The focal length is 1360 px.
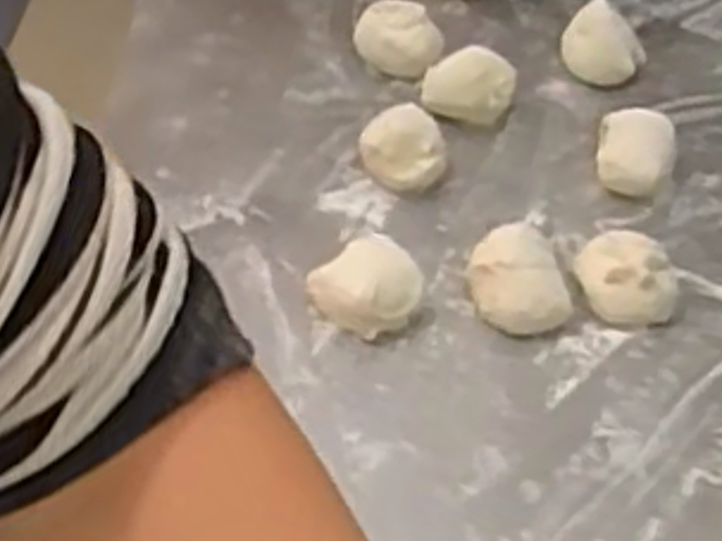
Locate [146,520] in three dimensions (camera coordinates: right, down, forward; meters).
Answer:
(-0.045, 0.053, 0.286)

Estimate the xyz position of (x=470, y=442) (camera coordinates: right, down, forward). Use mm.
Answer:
(50, 79, 626)

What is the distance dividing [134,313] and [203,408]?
0.03 m

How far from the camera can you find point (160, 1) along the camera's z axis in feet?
2.82

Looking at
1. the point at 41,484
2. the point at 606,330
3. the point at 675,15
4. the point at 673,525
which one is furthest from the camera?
the point at 675,15

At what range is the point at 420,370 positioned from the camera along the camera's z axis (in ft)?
2.15

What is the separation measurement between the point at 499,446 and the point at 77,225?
37.9 centimetres

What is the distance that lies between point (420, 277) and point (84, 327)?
400 millimetres

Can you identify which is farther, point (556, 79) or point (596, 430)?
point (556, 79)

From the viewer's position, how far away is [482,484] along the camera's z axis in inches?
24.02

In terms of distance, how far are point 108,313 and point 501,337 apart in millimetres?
410

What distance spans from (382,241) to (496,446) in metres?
0.13

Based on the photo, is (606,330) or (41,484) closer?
(41,484)

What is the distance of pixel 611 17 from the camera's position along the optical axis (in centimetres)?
81.4

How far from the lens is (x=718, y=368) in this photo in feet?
2.18

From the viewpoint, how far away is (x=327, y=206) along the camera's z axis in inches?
28.55

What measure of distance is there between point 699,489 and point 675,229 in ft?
0.54

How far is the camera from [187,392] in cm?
29.5

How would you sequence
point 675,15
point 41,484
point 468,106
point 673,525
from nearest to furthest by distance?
point 41,484
point 673,525
point 468,106
point 675,15

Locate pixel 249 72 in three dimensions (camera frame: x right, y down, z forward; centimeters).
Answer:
(-6.6, -11.7, 80.2)

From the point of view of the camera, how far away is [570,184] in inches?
29.73

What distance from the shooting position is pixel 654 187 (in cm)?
74.3

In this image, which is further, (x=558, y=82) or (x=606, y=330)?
(x=558, y=82)
